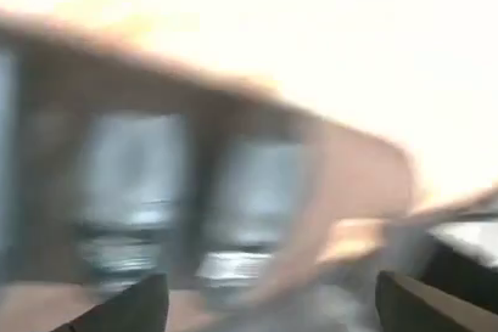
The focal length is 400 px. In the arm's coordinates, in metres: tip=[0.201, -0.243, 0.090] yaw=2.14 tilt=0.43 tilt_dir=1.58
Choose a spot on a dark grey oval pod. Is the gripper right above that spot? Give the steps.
Dark grey oval pod: pixel (132, 162)
Where the gripper would land: (185, 146)
Gap right in the picture ≈ -0.027 m
Gap up in the picture ≈ -0.003 m
Picture right, in the arm's axes = (cos(yaw), sin(yaw)) = (cos(2.14), sin(2.14)) = (-0.539, 0.842)
Picture up, in the arm's axes = (-sin(yaw), cos(yaw)) = (-0.842, -0.539)
Move = gap right × picture right + gap up × picture up = -0.027 × (-0.539, 0.842) + (-0.003) × (-0.842, -0.539) = (0.017, -0.021) m
Target = tip + move = (0.201, -0.243) + (0.017, -0.021) = (0.218, -0.264) m
Distance to move = √(0.017² + (-0.021)²) = 0.027 m
Lined up (within 0.02 m)? 0.027 ≥ 0.02, so no
